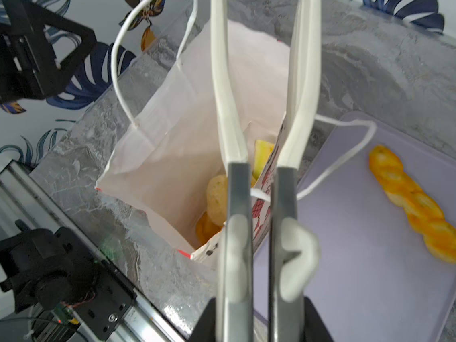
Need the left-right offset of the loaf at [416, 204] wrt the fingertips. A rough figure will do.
24 cm to the right
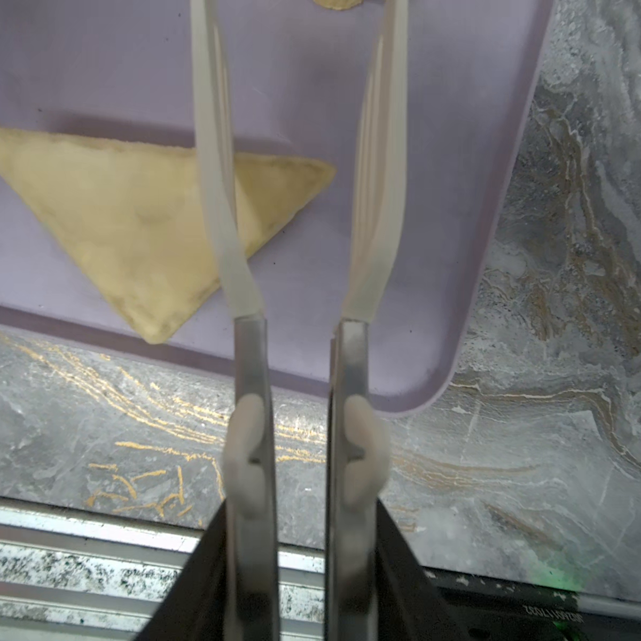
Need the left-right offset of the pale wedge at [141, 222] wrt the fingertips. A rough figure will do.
7 cm to the left
